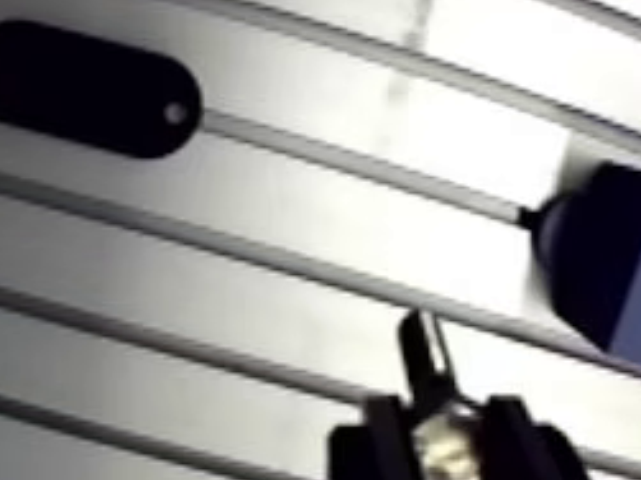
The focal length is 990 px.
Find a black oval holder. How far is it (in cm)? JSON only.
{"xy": [65, 85], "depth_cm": 39.2}
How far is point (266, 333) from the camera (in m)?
0.436
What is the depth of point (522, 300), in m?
0.436
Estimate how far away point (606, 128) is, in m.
0.422
